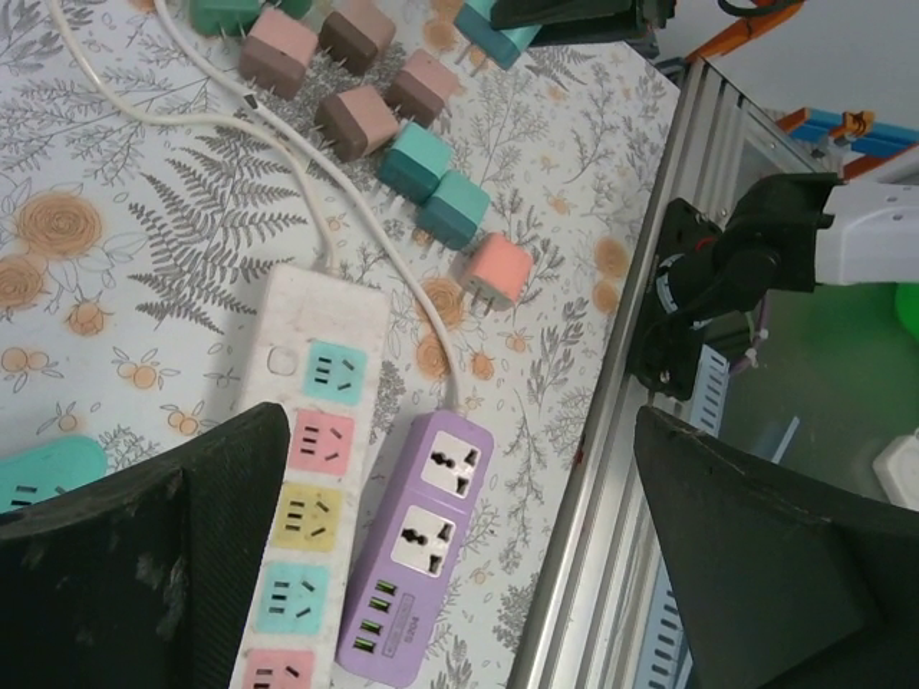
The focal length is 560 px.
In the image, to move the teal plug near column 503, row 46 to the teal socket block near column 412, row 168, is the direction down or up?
down
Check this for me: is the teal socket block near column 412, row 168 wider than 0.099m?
no
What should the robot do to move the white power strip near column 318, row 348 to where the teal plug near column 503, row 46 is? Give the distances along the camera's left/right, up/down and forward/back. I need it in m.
right 0.111, then up 0.182, then forward 0.002
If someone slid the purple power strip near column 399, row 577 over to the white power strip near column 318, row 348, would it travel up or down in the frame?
up
